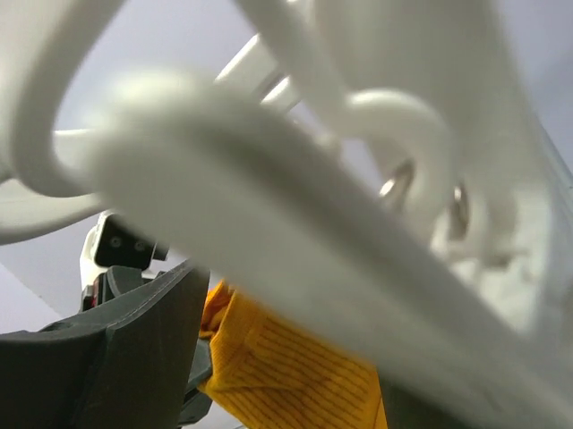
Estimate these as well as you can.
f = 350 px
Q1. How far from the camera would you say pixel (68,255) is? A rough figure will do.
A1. about 28 inches

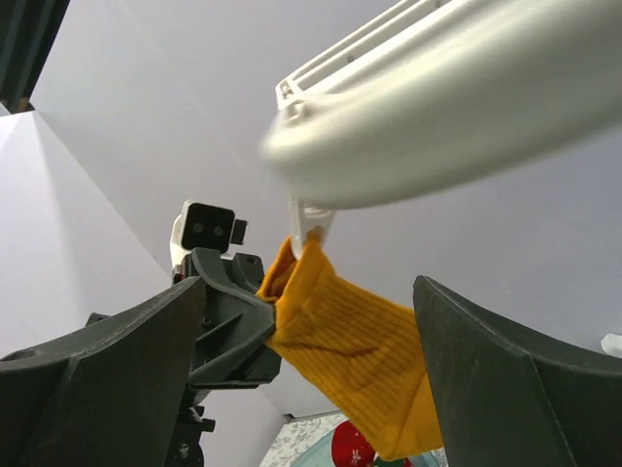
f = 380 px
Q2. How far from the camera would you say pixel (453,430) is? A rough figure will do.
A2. about 4 inches

